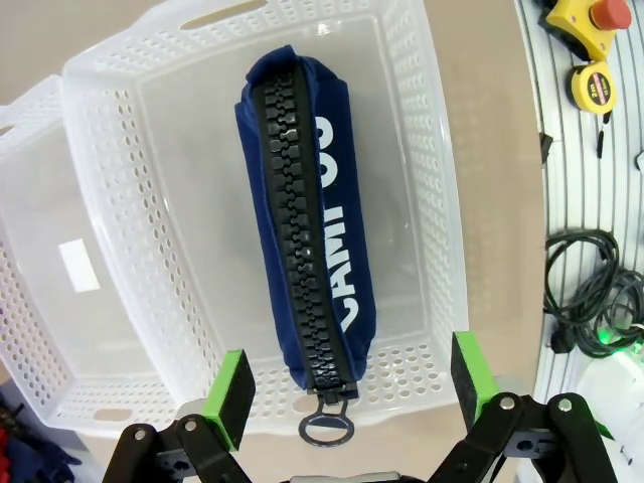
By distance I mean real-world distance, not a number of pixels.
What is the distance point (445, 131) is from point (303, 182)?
7.9 centimetres

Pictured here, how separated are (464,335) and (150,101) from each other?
0.259 meters

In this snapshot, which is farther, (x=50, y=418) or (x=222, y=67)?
(x=50, y=418)

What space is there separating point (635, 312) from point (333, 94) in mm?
540

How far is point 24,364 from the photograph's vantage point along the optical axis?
0.913ft

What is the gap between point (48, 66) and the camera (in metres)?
0.227

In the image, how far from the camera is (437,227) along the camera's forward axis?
0.226 metres

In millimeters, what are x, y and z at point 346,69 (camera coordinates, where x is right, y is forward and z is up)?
(16, 231, 122)

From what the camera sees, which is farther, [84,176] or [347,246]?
[347,246]

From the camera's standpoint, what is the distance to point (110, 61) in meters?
0.182

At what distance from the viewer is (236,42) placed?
0.732 feet

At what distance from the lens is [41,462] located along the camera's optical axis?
1.659m

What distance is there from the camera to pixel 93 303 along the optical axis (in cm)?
30.4

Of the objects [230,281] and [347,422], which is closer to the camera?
[347,422]

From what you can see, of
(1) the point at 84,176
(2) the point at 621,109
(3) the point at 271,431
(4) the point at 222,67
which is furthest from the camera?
(2) the point at 621,109

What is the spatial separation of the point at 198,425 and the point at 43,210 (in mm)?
298

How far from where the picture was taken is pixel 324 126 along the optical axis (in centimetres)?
22.1

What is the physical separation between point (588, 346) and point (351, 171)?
0.469m

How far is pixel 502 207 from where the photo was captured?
0.265 m

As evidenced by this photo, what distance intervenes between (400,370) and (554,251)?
295mm

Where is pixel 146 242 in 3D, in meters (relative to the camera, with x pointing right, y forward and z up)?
(-0.127, 0.242, 0.004)

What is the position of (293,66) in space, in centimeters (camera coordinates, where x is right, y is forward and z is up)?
(-1.5, 16.4, 8.9)

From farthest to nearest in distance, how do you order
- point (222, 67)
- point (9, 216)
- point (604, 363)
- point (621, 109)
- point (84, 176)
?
point (604, 363)
point (621, 109)
point (9, 216)
point (222, 67)
point (84, 176)
